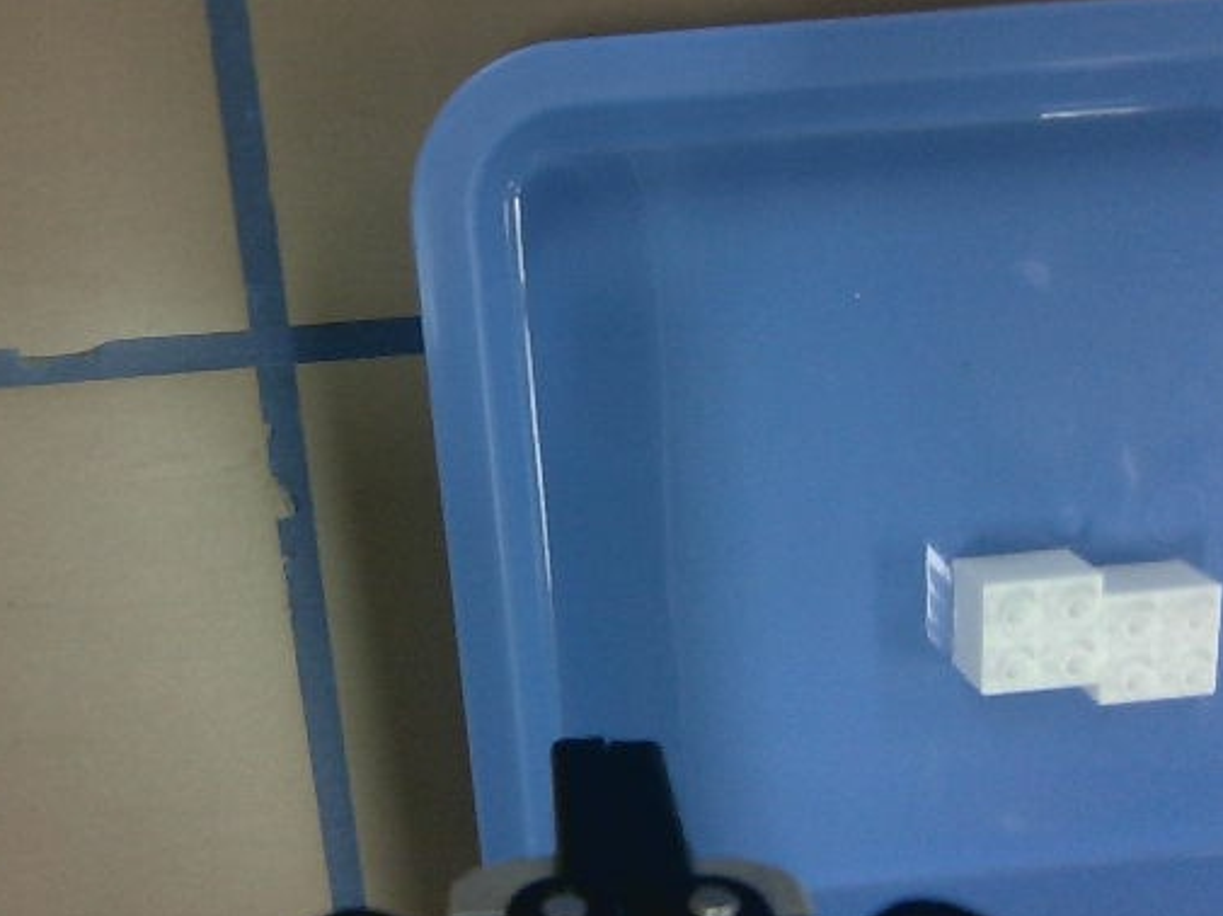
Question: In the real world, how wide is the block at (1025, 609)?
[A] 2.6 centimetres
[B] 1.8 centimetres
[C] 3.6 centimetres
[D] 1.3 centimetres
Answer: [C]

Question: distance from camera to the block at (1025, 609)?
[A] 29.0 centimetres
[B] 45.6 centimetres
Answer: [A]

